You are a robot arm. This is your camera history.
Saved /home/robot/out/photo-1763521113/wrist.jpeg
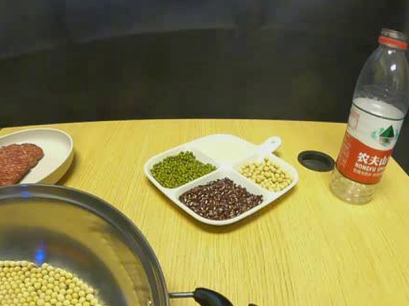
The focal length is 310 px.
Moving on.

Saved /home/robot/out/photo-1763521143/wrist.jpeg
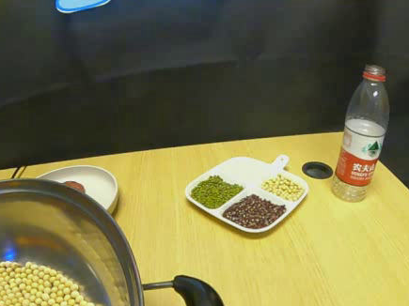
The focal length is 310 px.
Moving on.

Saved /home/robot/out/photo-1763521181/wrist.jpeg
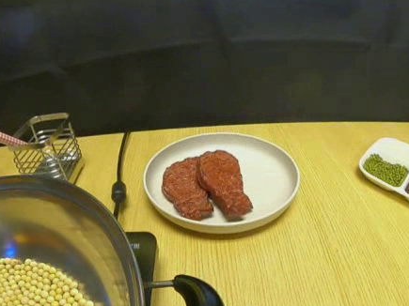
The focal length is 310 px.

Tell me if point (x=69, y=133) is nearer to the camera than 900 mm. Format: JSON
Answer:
{"estimate": true}
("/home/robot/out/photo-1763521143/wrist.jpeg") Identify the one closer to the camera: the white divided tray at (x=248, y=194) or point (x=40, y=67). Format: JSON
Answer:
{"estimate": "white divided tray at (x=248, y=194)"}
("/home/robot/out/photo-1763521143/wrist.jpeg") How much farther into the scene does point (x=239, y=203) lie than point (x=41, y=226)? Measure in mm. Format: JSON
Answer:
{"estimate_mm": 229}
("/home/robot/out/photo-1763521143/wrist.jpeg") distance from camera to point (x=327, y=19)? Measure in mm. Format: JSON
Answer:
{"estimate_mm": 551}
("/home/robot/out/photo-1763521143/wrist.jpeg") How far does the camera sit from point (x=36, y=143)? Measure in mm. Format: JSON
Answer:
{"estimate_mm": 604}
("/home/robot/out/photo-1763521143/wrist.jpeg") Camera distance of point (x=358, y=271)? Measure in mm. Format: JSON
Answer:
{"estimate_mm": 307}
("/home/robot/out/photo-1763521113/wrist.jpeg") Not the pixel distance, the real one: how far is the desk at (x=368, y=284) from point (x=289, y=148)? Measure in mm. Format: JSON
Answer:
{"estimate_mm": 272}
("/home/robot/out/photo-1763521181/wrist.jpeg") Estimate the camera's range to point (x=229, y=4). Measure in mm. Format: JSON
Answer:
{"estimate_mm": 470}
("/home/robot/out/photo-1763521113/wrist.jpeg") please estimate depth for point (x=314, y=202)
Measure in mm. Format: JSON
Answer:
{"estimate_mm": 339}
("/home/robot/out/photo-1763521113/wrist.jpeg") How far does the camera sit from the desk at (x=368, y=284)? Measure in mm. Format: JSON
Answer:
{"estimate_mm": 226}
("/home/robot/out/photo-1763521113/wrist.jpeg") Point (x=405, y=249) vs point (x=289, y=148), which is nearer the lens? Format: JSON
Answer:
{"estimate": "point (x=405, y=249)"}
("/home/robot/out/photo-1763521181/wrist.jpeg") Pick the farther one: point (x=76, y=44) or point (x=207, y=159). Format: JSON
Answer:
{"estimate": "point (x=76, y=44)"}
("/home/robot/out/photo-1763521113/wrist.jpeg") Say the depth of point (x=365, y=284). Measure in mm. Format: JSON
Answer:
{"estimate_mm": 226}
